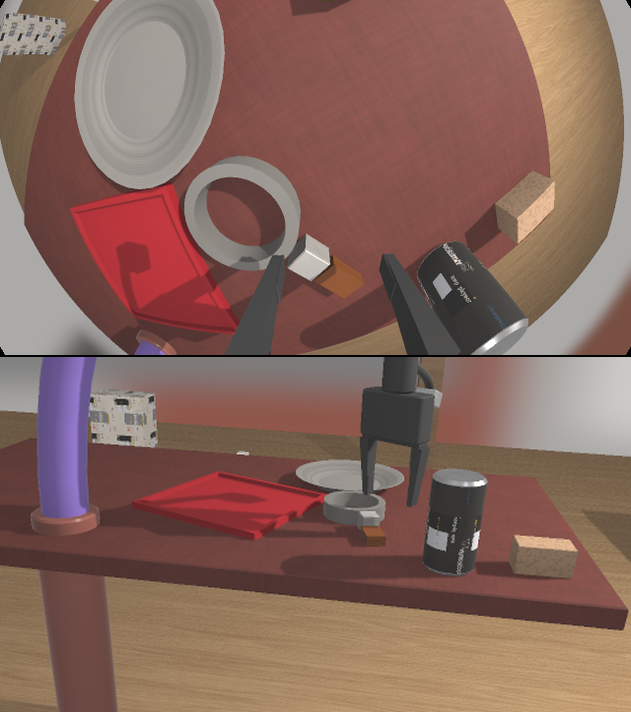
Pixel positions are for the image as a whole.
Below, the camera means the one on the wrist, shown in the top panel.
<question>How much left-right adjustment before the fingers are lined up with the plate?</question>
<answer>I'd say 157 mm left.</answer>
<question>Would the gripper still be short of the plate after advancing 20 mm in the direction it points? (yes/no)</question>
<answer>yes</answer>
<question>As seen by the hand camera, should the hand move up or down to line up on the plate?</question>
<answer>Go up to aim at the plate.</answer>
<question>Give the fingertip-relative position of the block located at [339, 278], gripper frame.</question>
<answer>To get to the block located at [339, 278]: 10 mm right, 46 mm down and 31 mm forward.</answer>
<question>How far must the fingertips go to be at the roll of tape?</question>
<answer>Roughly 107 mm.</answer>
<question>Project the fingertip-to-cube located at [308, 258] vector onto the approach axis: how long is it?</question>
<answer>About 21 mm along the axis.</answer>
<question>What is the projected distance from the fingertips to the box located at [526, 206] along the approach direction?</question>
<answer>The box located at [526, 206] is 13 mm ahead.</answer>
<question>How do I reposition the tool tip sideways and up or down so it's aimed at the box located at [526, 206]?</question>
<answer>Approximately 197 mm right and 28 mm up.</answer>
